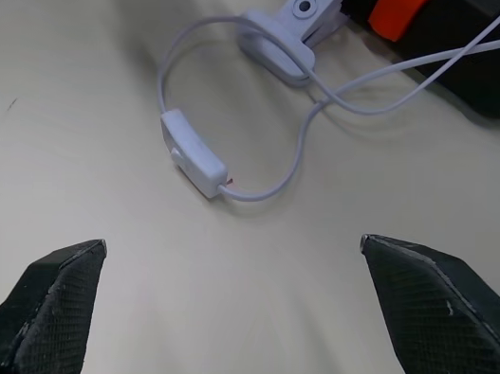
In the real world, how long is the switch in millimeters? Just the number. Answer: 56
Need depth of the switch from the camera. [millimeters] Just the number. Answer: 216
